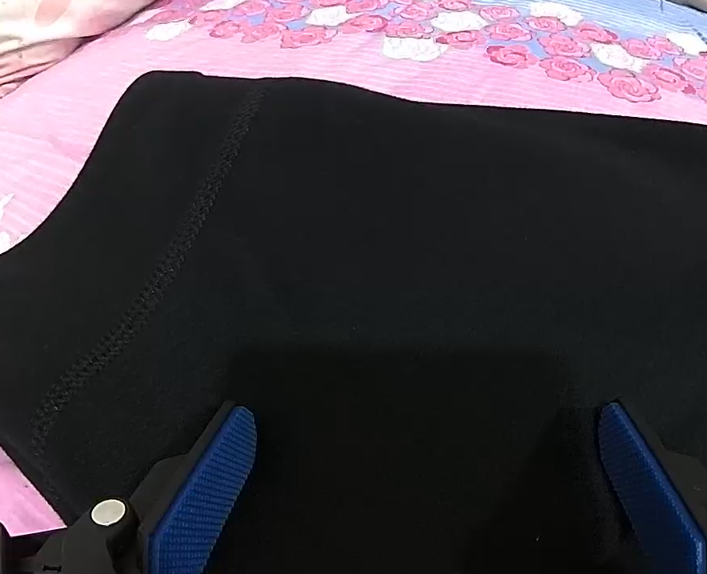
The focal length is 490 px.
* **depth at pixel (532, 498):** 9.8cm.
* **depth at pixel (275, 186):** 15.2cm.
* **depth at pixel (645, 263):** 12.3cm.
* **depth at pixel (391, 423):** 11.2cm.
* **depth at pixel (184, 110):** 17.7cm.
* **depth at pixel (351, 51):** 26.3cm.
